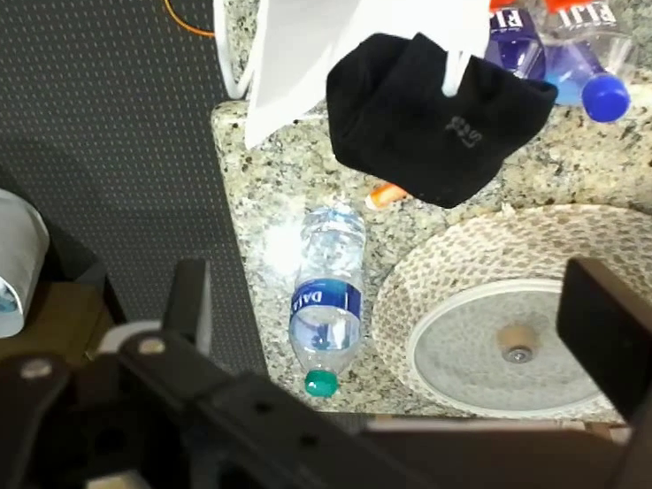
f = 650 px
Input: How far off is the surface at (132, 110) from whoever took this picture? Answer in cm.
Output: 173.6 cm.
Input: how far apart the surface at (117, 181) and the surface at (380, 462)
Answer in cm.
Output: I'd say 195.6 cm.
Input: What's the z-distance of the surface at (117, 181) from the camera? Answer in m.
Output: I'd say 1.915 m.
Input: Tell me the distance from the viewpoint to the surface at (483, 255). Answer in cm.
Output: The surface at (483, 255) sits about 69.1 cm away.
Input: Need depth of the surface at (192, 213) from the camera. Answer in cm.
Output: Looks like 198.2 cm.
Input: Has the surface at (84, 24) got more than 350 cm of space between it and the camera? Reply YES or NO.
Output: NO
